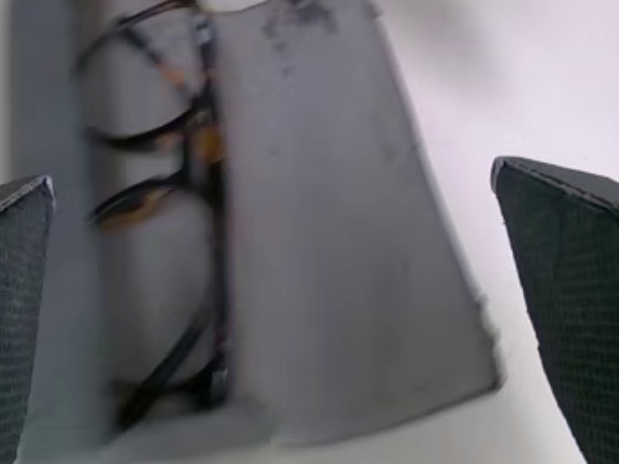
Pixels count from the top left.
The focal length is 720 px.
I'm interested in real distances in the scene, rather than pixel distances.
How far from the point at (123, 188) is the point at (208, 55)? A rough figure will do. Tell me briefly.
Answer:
About 6 centimeters.
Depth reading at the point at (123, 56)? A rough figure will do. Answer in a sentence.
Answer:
It's 21 centimeters away.
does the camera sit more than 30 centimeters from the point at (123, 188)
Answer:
no
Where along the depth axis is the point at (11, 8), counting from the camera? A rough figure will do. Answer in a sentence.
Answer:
The point at (11, 8) sits about 21 centimeters away.
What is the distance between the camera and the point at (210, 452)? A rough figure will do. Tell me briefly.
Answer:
Maybe 17 centimeters.
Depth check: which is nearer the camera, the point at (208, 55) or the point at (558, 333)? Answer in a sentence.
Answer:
It looks like the point at (558, 333) is nearer.
